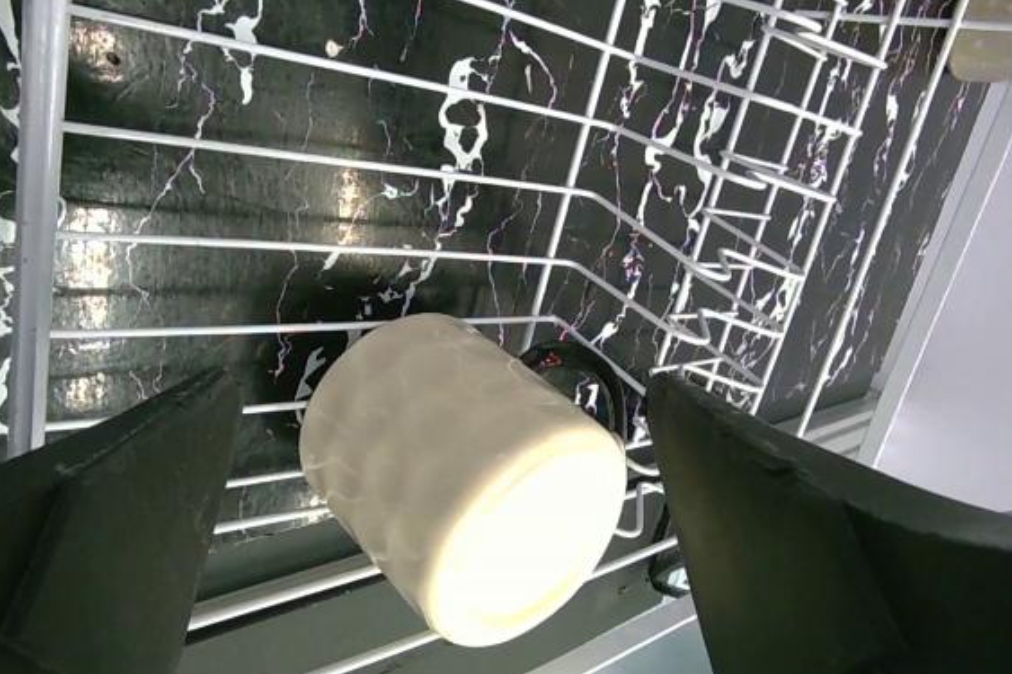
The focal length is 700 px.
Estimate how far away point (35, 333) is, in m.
0.206
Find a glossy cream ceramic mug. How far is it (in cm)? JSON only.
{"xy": [479, 486], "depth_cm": 19.2}
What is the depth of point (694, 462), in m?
0.120
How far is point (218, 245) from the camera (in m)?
0.233
